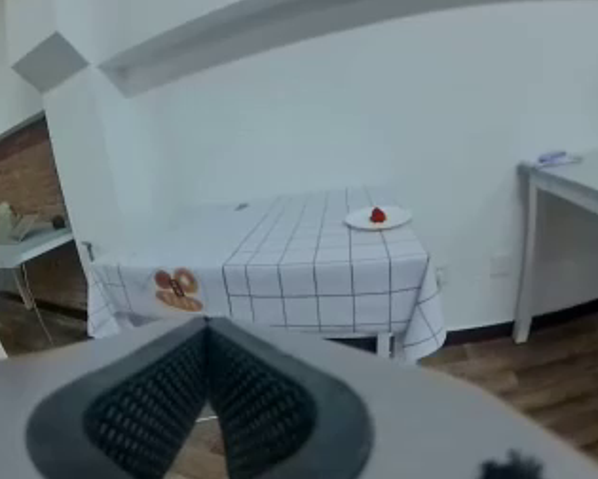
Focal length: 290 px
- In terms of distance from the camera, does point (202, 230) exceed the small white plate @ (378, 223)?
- yes
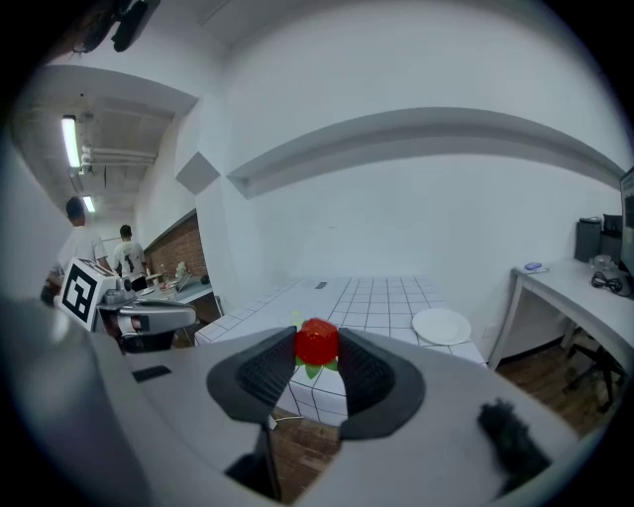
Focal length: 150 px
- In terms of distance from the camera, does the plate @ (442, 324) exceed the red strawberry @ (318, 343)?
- yes
